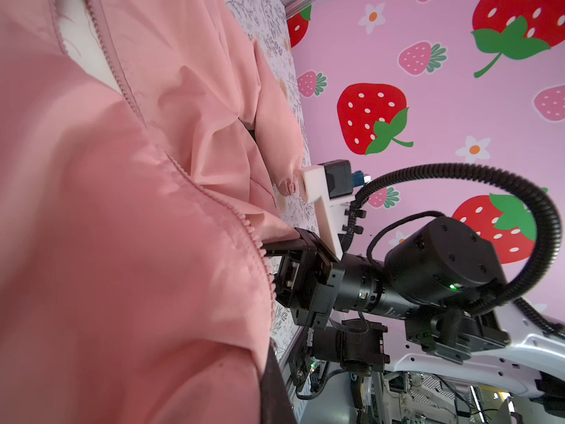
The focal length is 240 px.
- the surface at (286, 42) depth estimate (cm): 63
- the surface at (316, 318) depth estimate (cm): 21
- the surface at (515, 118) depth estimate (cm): 57
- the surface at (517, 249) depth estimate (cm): 60
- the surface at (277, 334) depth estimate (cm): 40
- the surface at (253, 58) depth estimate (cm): 32
